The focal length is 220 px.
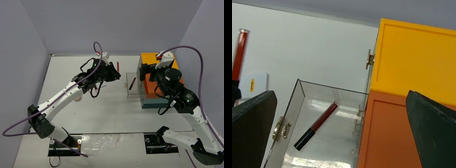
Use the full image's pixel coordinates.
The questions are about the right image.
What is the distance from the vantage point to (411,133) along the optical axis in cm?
31.7

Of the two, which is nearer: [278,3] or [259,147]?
[259,147]

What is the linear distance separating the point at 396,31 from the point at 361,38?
0.296m

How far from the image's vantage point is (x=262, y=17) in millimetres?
723

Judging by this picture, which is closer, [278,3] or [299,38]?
[299,38]

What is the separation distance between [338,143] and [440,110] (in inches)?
17.86

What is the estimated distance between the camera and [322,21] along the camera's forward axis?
2.386ft

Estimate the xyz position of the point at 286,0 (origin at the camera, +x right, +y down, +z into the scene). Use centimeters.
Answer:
(-20.4, -29.6, 74.3)

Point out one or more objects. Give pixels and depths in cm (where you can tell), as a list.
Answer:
- clear drawer (278, 154)
- white card (254, 82): 59.3 cm

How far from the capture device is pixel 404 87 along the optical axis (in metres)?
0.351

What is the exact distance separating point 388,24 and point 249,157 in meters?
0.362

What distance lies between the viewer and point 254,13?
732 millimetres

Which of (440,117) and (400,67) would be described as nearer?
(440,117)

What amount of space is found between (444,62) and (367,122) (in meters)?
0.178

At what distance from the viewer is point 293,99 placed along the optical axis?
1.169 ft

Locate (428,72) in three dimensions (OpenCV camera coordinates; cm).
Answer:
(14.1, -2.0, 36.6)

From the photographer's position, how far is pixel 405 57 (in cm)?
38.0

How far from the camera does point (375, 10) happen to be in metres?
0.704
